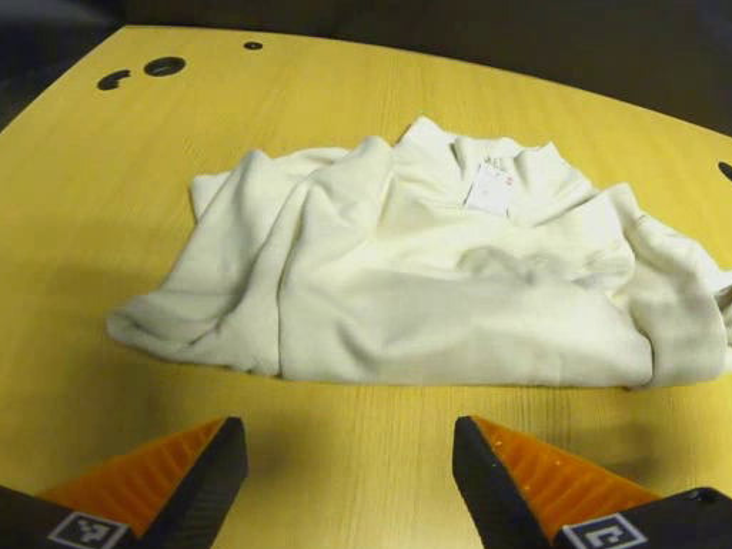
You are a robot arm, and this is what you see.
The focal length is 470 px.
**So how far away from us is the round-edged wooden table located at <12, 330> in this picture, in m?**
0.262

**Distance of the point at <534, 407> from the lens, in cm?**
28.6

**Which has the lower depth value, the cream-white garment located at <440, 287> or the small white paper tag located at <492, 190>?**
cream-white garment

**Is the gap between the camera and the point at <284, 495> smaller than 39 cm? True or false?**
true

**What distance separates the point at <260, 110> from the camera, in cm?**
44.7

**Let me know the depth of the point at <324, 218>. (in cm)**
31.0

